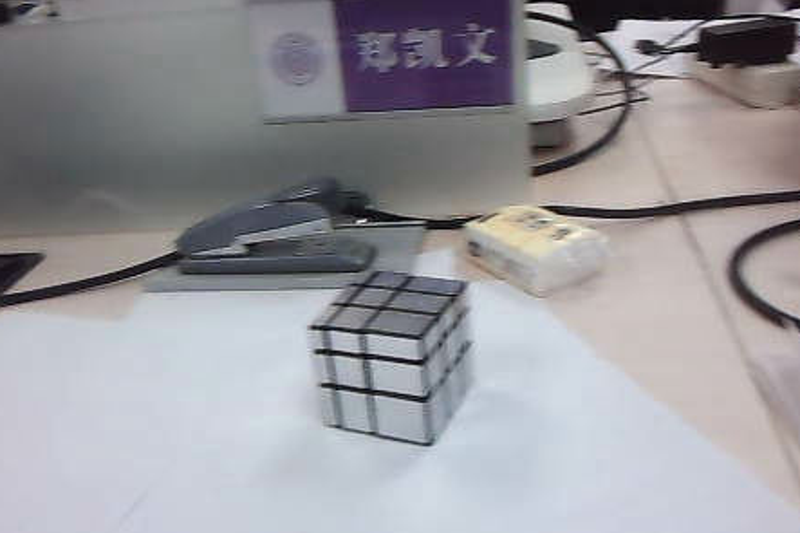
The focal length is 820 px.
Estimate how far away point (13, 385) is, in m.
0.470
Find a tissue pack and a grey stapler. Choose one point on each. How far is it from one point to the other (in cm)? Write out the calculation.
Tissue pack: pixel (537, 246), depth ≈ 49.6 cm
Grey stapler: pixel (277, 235), depth ≈ 55.0 cm
Difference in the image plane ≈ 16.6 cm
Depth difference = 55.0 - 49.6 = 5.4 cm
Straight-line distance = √(difference in the image plane² + depth difference²) = √(16.6² + 5.4²) = 17.5 cm
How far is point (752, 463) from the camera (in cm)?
34.9
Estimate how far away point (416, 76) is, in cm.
57.2
